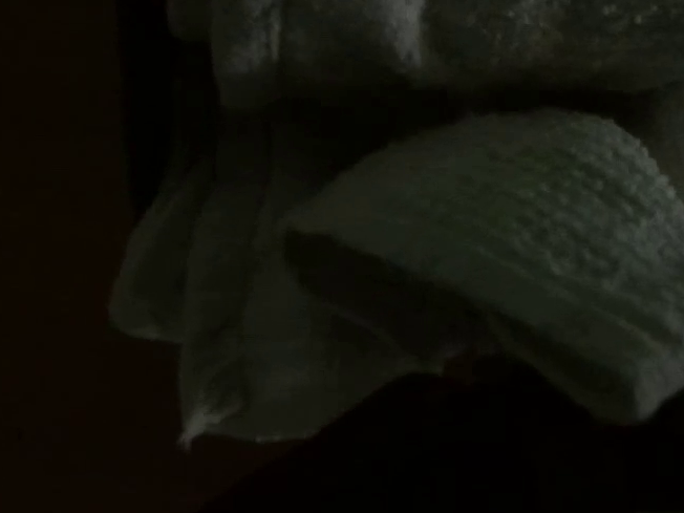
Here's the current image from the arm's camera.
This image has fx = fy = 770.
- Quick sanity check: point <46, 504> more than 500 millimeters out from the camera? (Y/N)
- N.
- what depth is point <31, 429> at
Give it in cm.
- Approx. 38.3 centimeters.
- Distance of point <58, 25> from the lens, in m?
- Approx. 0.313 meters.
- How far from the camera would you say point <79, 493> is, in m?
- Approx. 0.393 meters.
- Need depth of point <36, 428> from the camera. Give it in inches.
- Approx. 15.1 inches.
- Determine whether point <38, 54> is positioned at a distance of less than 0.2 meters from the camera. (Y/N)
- N.
